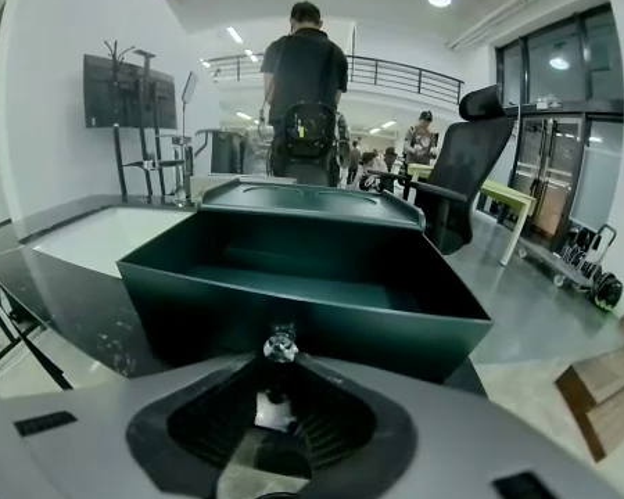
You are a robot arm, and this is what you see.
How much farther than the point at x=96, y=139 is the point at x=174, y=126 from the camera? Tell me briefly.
It's 2.4ft farther away.

